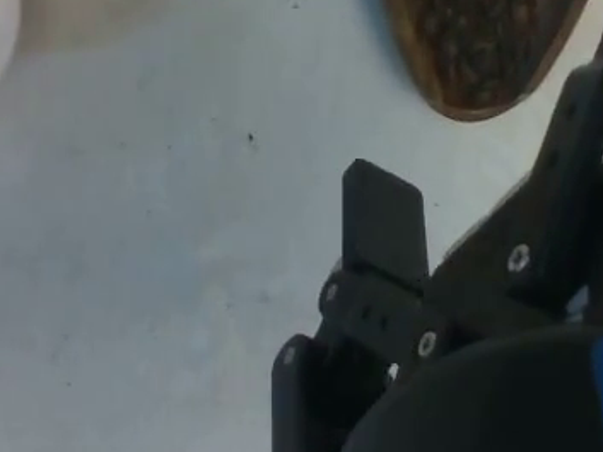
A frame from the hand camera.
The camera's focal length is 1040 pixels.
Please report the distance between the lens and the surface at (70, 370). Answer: 483mm
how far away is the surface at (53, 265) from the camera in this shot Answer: 439mm
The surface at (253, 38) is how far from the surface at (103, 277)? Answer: 134mm
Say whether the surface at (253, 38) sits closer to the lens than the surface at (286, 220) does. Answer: yep
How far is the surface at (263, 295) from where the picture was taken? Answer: 457mm
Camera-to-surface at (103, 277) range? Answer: 445mm
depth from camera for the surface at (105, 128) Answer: 393mm
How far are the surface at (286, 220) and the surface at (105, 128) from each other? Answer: 83mm
